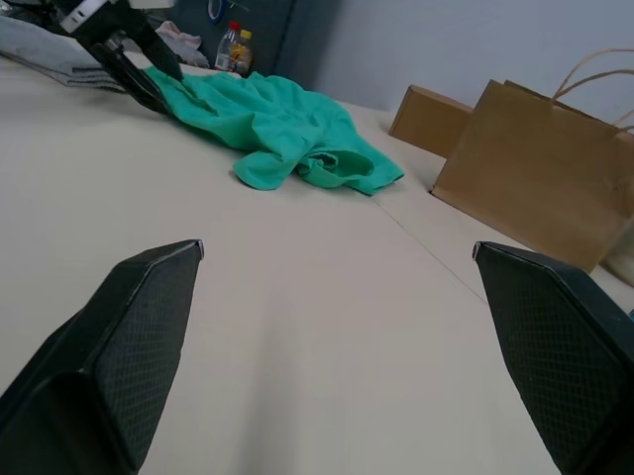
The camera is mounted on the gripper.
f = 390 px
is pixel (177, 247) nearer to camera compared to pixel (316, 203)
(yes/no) Yes.
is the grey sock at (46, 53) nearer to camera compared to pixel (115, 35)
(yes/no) No.
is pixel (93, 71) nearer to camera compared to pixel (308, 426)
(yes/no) No.
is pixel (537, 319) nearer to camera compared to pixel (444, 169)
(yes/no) Yes.
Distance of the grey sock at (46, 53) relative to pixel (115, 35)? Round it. 5 inches.
